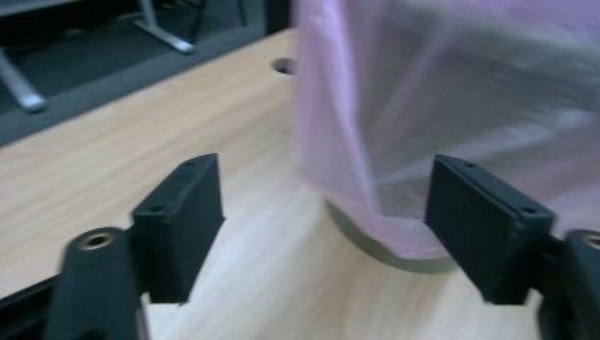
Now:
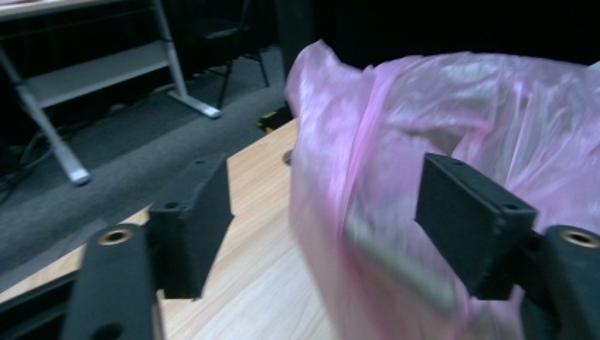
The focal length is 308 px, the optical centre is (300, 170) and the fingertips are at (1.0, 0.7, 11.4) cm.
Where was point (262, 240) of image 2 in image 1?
[251, 133]
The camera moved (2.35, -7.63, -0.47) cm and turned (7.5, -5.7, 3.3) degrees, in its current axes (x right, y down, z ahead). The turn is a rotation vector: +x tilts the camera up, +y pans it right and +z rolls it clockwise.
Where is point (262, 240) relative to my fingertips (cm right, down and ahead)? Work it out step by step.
Match in image 1: (251, 133)
Lens distortion: small
Without the rotation = (251, 133) rotated by (-7.5, 5.7, -3.3) degrees = (281, 176)
Shift in y = 176 - 240 = -64 px
Pixels from centre = 176 - 170 = 6 px
Depth = (focal length * move down - pixels from centre * move ahead) / shift = (308 * (-7.63) - 6 * (-0.47)) / (-64) = (-2350.04 - (-2.82)) / (-64) = -2347.22 / (-64) = 36.7 cm
Right of the camera = (x - centre x) * depth / focal length = (262 - 300) * 36.7 / 308 = -4.5 cm
Down from the camera = (y - centre y) * depth / focal length = (240 - 170) * 36.7 / 308 = 8.3 cm
From the fingertips = (right, down, depth) - fingertips = (-4.5, 8.3, 36.7) - (1.0, 0.7, 11.4) = (-5.5, 7.6, 25.3) cm
Would the fingertips close on that exact spot? no
